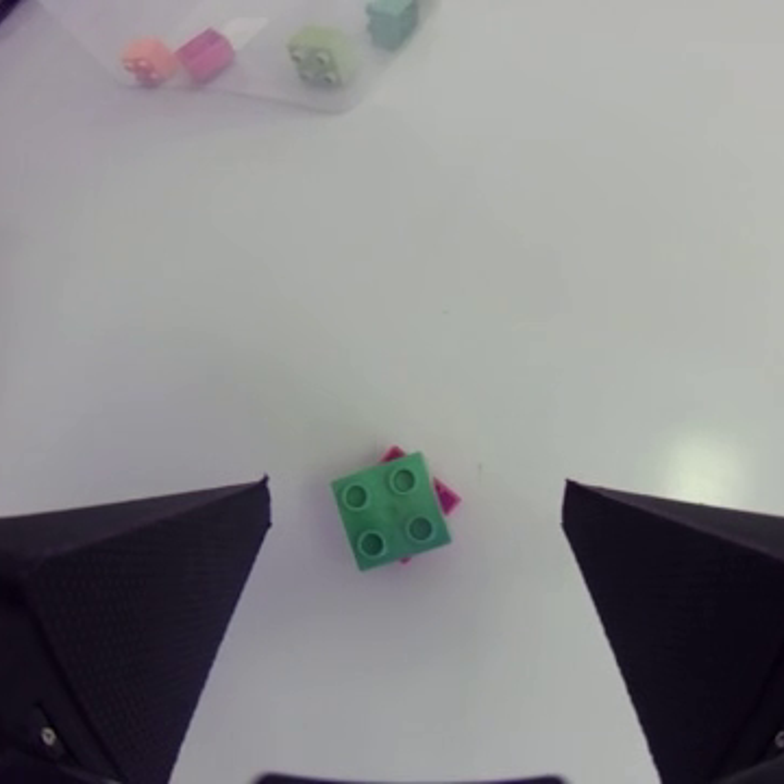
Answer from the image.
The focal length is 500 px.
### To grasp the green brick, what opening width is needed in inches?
1.3 inches

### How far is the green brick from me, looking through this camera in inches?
6.0 inches

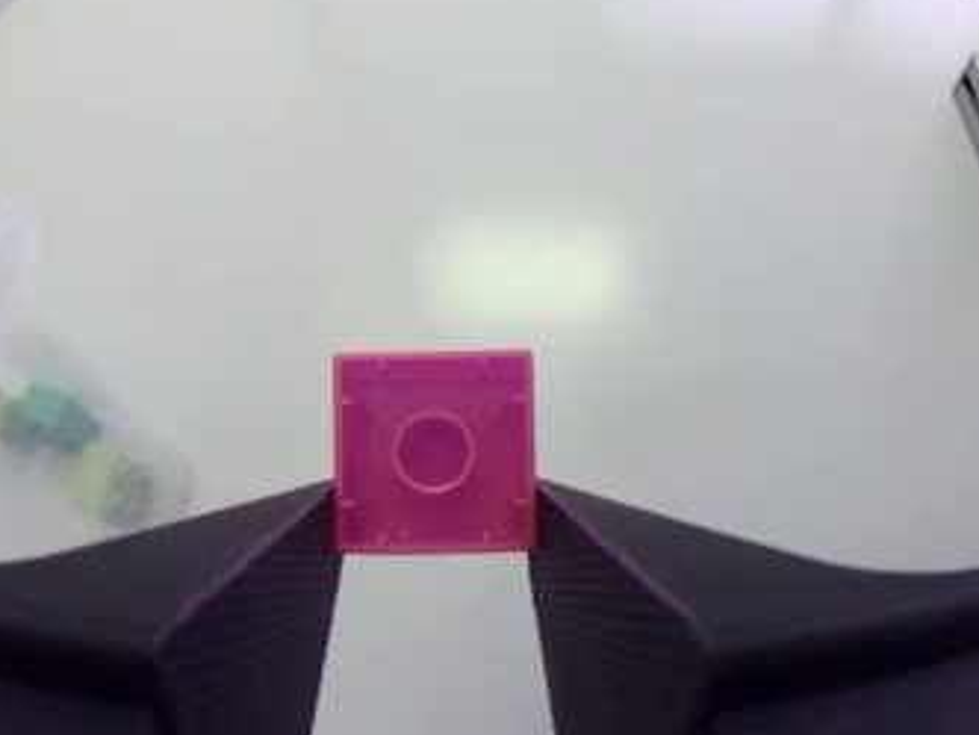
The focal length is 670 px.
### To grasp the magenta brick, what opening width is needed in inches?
1.3 inches

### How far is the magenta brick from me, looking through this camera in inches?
4.3 inches

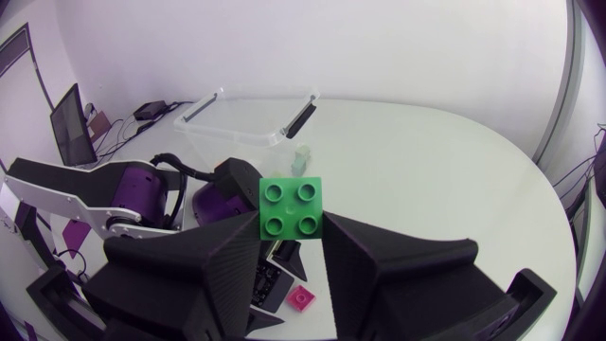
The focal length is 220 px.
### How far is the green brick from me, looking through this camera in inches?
4.3 inches

